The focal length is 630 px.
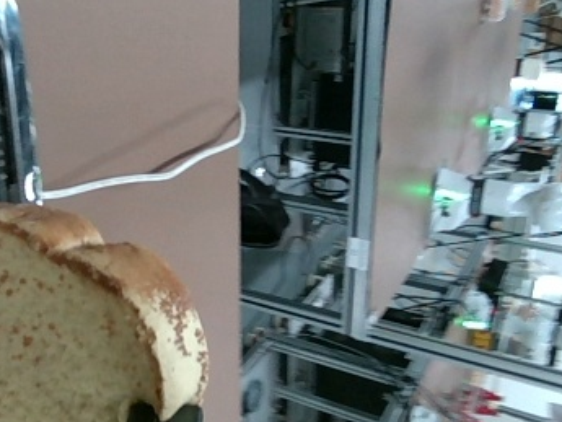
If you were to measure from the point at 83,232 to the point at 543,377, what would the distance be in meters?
1.61

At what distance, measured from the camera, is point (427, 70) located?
173.6 cm

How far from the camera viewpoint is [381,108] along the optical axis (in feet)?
4.71

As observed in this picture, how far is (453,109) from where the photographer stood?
7.013ft

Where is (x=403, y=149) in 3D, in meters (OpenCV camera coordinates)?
(0.306, -0.158, 1.650)

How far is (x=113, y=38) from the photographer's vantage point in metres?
0.59

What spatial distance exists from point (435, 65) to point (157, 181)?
129.2 cm

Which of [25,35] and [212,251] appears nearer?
[25,35]

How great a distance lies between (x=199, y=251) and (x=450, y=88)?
1439 millimetres

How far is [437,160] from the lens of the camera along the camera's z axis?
2.04m

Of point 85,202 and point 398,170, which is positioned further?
point 398,170

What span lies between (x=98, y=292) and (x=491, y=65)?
2.72 metres

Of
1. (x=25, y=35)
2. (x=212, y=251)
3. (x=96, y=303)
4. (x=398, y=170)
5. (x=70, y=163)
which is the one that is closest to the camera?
(x=96, y=303)

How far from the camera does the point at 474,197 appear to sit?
84.12 inches

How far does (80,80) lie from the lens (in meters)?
0.56

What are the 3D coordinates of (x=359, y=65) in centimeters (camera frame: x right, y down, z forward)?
(16.8, -31.7, 140.4)

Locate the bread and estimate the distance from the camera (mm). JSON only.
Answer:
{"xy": [5, 354], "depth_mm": 169}

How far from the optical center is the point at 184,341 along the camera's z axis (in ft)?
0.51
